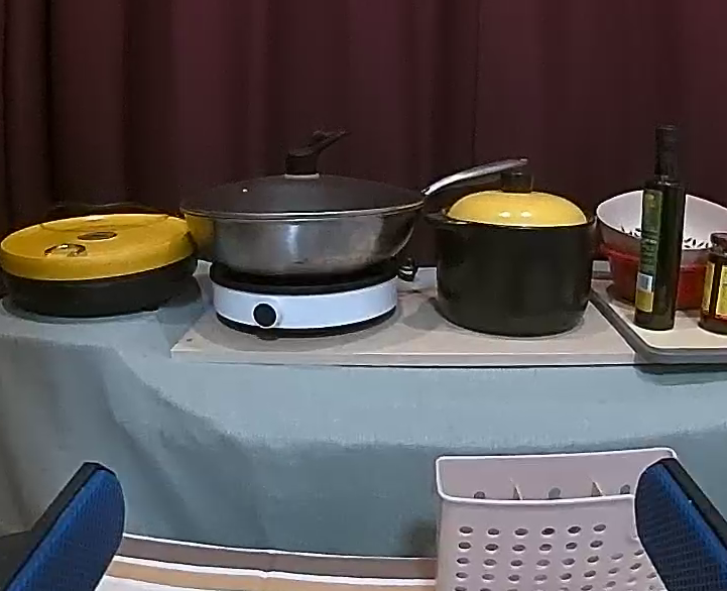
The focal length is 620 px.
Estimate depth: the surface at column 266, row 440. 65.2 cm.
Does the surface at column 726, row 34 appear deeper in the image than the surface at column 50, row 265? Yes.
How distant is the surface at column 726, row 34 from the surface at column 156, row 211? 114.1 cm.
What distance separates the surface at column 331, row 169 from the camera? 113.1 cm.
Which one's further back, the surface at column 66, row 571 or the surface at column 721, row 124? The surface at column 721, row 124.
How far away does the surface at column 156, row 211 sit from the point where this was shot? 114.0 cm.
